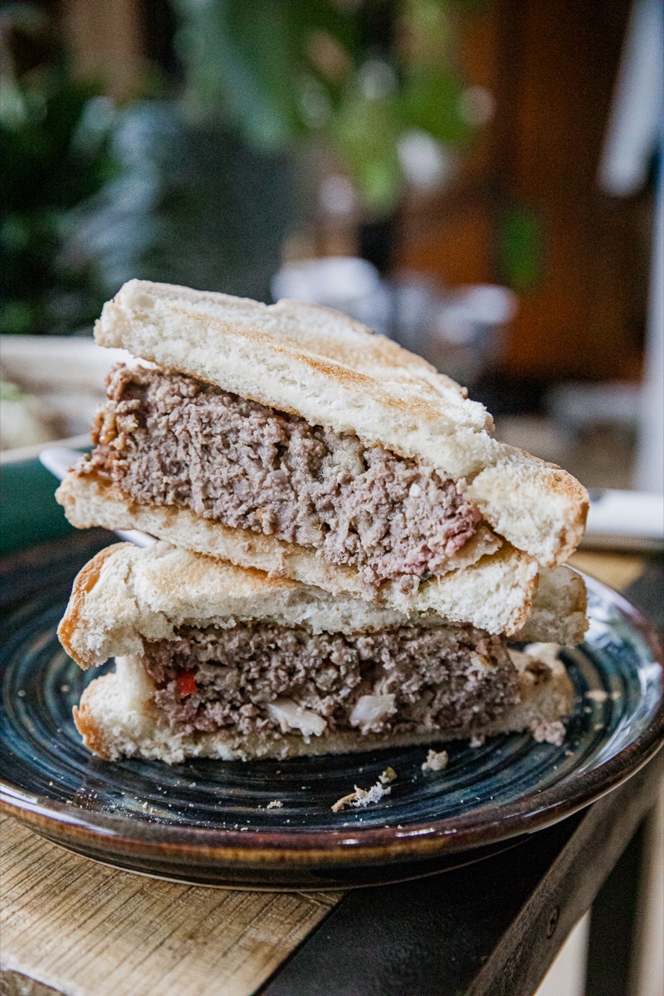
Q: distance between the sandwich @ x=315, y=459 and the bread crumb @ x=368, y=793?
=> 3 in.
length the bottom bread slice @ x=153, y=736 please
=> 5 in.
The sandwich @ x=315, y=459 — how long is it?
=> 5 in.
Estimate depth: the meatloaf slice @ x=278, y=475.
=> 14 in.
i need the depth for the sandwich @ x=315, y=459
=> 14 in.
